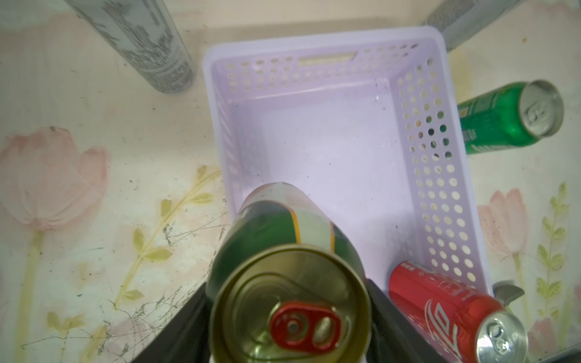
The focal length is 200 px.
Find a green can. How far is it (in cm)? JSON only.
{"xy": [515, 115], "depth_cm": 20.0}
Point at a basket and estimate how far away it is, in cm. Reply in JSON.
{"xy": [333, 110], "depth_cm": 28.6}
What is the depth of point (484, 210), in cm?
32.2
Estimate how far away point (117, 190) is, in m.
0.240
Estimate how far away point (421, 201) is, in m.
0.282
